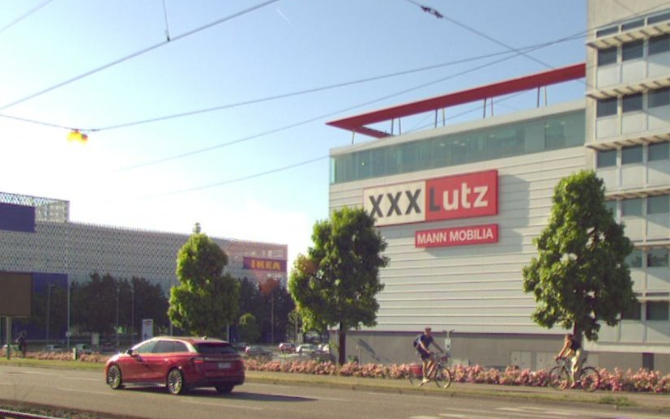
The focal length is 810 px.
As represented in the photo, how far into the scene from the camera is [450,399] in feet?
71.6

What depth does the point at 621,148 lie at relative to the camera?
180 feet

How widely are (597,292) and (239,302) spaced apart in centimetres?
2268

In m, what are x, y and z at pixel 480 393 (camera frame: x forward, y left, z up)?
(22.11, -4.07, -4.99)

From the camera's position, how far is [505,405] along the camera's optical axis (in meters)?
20.5

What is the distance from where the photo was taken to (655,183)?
52900mm

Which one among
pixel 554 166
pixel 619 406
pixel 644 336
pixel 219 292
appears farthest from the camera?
pixel 554 166

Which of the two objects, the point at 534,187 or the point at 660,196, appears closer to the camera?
the point at 660,196

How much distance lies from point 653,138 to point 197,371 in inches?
1582

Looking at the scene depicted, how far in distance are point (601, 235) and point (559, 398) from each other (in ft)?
19.5

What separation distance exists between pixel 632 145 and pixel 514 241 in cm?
2626

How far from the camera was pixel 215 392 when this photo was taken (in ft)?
66.5

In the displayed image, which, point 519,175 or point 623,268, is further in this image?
point 519,175

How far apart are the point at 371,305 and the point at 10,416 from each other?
1976 cm

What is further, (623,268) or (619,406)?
(623,268)

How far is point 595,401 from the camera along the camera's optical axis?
19249 mm

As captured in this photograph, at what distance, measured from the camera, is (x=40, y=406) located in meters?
19.0

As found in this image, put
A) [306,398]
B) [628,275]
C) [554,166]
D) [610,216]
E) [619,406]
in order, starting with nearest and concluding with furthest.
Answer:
[619,406]
[306,398]
[628,275]
[610,216]
[554,166]

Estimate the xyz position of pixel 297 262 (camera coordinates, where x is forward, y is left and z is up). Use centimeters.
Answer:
(3409, 156, -218)

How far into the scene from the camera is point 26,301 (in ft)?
167

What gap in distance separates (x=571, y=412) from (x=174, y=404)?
31.3 ft

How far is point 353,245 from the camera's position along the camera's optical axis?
36199 mm

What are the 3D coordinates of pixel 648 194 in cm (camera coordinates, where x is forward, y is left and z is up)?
(5221, -2026, 88)
